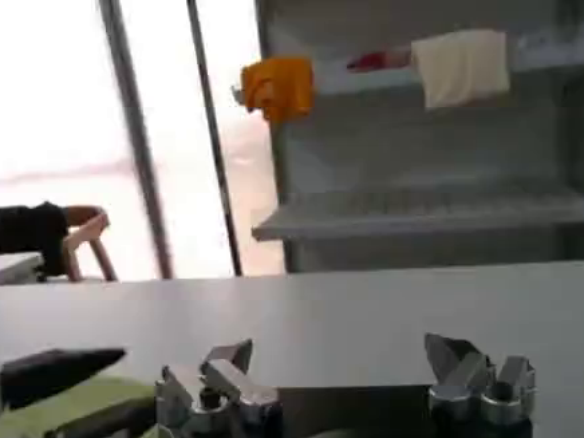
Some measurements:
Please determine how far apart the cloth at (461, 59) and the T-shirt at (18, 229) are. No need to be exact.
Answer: 1.8 metres
